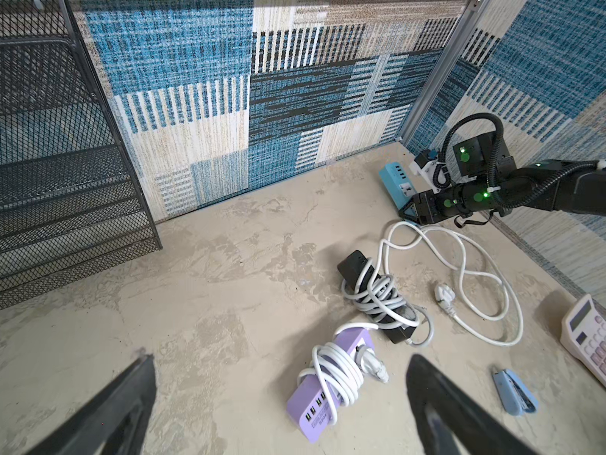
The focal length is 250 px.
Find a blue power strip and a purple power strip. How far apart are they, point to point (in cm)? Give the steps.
Blue power strip: pixel (394, 185), depth ≈ 65.3 cm
Purple power strip: pixel (309, 410), depth ≈ 33.0 cm
Difference across the image ≈ 40.2 cm
Depth difference = 65.3 - 33.0 = 32.3 cm
Distance = √(difference across the image² + depth difference²) = √(40.2² + 32.3²) = 51.6 cm
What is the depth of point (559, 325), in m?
0.516
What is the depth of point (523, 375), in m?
0.451
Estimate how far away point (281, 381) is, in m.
0.395
